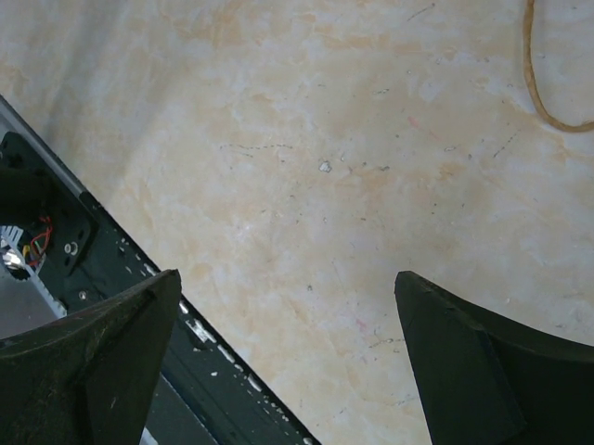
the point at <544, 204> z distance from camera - 208 millimeters
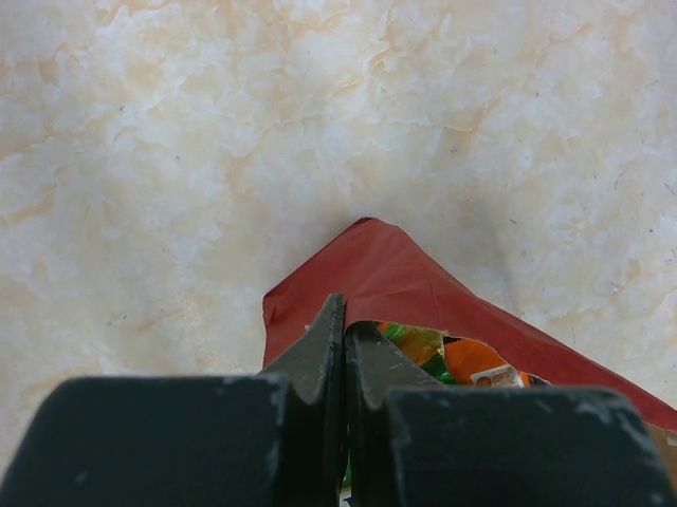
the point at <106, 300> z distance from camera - 349 millimeters
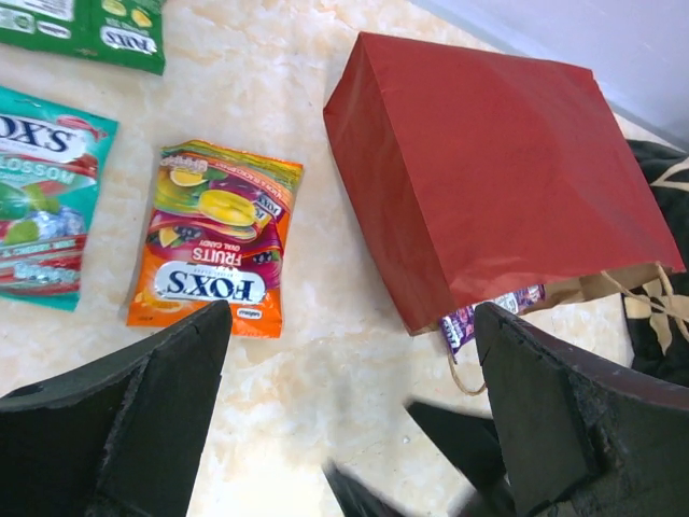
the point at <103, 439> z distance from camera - 75 millimeters
